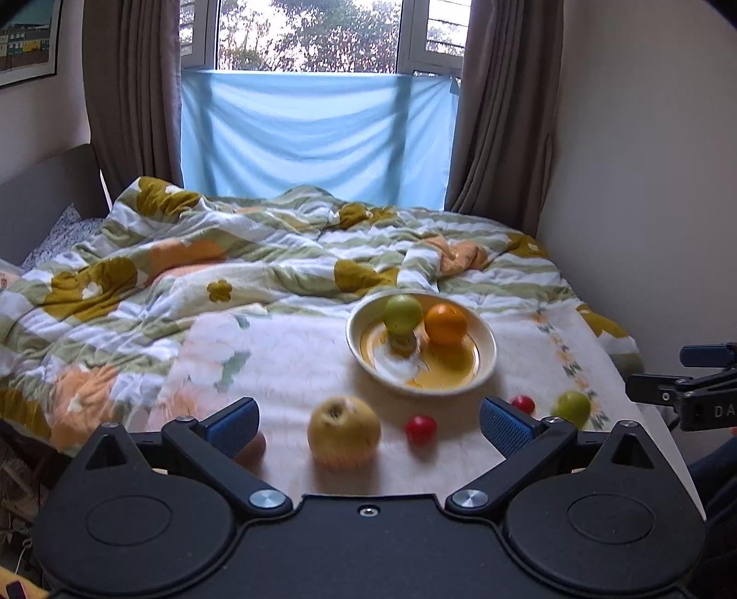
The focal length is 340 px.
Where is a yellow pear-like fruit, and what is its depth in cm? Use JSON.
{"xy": [344, 431], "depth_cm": 28.5}
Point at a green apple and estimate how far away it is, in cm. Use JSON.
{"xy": [403, 314], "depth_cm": 43.8}
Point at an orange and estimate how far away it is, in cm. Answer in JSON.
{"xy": [446, 323], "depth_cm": 42.8}
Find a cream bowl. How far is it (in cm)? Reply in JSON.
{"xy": [486, 364], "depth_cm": 40.4}
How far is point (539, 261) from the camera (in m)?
1.065
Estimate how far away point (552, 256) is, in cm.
128.1
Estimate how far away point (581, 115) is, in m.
0.944
